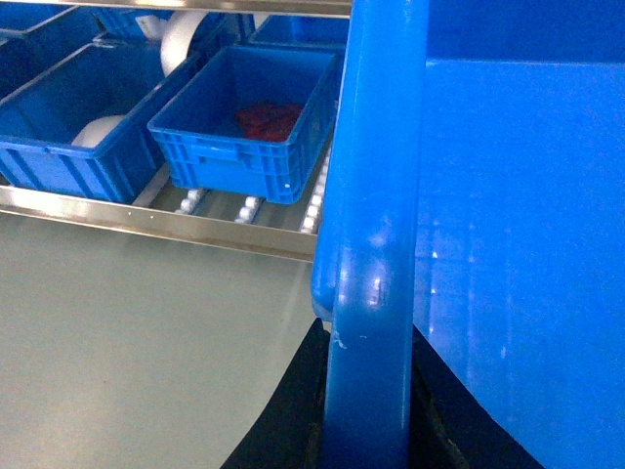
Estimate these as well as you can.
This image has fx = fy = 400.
Q1. Find the distance between the blue bin at (235, 157) and the camera.
1. 81.4 cm 2. 45.8 cm
A1. 1. 81.4 cm

Q2. how far is the blue bin at (235, 157) from the shelf at (157, 220) in real life
1. 25.1 cm 2. 48.0 cm 3. 91.6 cm
A2. 1. 25.1 cm

Q3. How distant is the surface at (536, 419) from the surface at (470, 386)?
1. 7.7 cm 2. 5.3 cm
A3. 2. 5.3 cm

Q4. Please tell me the depth of the shelf at (157, 220) as seen from the camera.
1. 60.9 cm 2. 41.0 cm 3. 27.6 cm 4. 90.4 cm
A4. 4. 90.4 cm

Q5. Between the surface at (527, 302) and the surface at (201, 80), what's the distance?
1. 99.5 cm 2. 58.3 cm
A5. 1. 99.5 cm

